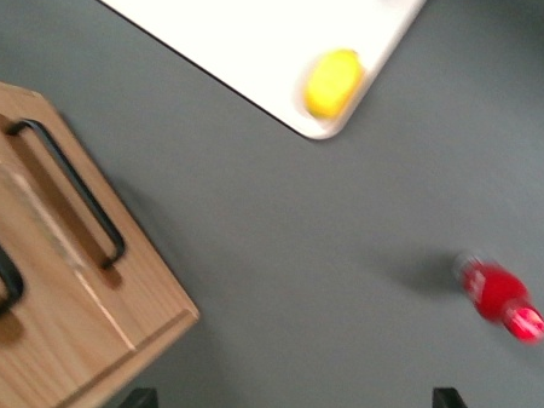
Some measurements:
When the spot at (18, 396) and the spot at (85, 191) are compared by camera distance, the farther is the spot at (85, 191).
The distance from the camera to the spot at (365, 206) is 55.9 centimetres.
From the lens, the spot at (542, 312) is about 53.0 centimetres away.
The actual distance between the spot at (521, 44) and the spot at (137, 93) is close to 45.6 centimetres.
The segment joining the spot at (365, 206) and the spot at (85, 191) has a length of 30.7 centimetres.
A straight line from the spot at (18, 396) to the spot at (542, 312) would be 54.1 centimetres long.
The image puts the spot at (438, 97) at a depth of 53.3 centimetres.
